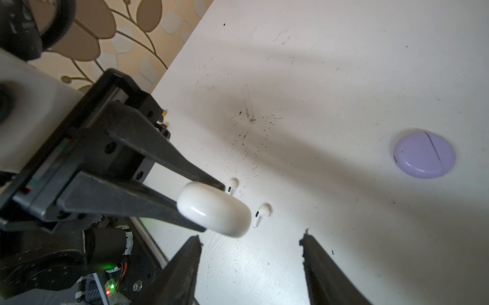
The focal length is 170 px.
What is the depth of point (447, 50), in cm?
22.7
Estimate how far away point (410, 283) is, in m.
0.169
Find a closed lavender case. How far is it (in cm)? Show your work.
Pixel: (424, 155)
Endpoints: (414, 177), (434, 133)
Size in the image = √((434 − 414)² + (177 − 133)²) = 48 px
True size ≈ 5.0 cm
Depth = focal length × true size ÷ size in the image = 170 × 5.0 ÷ 48 = 17.7 cm
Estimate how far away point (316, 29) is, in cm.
32.8
